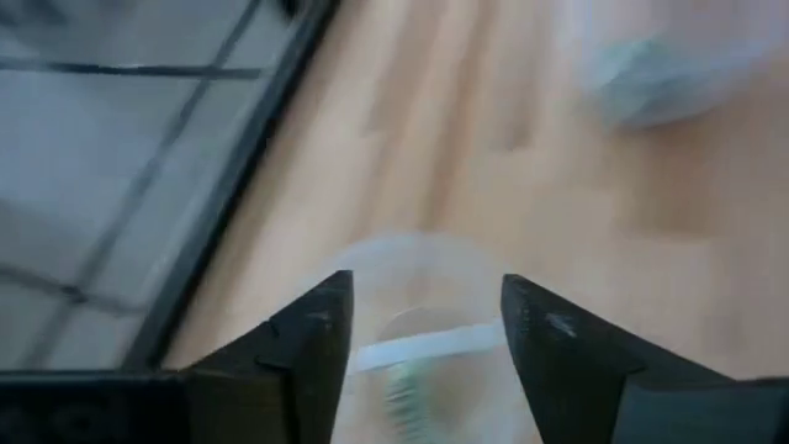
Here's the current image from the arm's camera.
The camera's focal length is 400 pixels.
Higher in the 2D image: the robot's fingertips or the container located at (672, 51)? the container located at (672, 51)
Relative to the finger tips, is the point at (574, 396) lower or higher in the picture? lower
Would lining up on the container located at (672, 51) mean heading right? yes
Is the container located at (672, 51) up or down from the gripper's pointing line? up
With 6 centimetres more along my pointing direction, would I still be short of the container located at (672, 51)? yes
